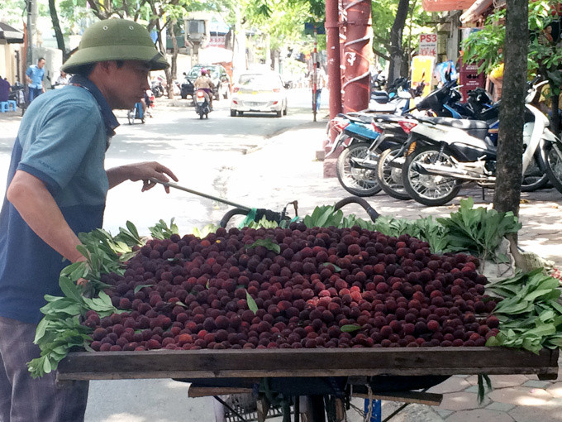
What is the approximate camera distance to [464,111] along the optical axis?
11367mm

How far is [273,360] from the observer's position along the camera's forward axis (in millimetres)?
2176

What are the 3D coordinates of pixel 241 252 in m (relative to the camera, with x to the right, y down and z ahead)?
(-0.14, 0.15, 2.80)

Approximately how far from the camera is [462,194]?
36.7 feet

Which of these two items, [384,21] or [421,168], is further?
[384,21]

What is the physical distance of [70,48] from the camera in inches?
2472

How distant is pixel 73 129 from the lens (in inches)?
102

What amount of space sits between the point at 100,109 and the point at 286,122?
79.9 feet

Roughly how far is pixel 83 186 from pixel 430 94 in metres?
9.02

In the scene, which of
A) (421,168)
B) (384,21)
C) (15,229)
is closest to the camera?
(15,229)

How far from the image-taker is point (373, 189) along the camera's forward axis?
10.9 meters

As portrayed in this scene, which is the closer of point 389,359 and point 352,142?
point 389,359

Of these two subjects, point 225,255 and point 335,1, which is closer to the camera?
point 225,255

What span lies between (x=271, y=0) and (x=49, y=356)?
21.9 m

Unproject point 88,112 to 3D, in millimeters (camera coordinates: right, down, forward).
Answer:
(-636, -325, 2648)

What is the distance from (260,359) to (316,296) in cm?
39

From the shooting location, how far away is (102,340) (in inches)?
90.1

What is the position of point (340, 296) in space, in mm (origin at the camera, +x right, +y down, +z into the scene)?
(184, 267, 2508)

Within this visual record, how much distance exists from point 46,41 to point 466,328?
7692 centimetres

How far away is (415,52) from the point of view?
39.7 metres

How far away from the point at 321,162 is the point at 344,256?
1249 centimetres

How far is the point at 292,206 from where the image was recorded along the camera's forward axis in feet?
30.1

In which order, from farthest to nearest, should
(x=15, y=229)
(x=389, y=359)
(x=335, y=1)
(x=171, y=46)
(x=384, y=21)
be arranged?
(x=171, y=46) → (x=384, y=21) → (x=335, y=1) → (x=15, y=229) → (x=389, y=359)
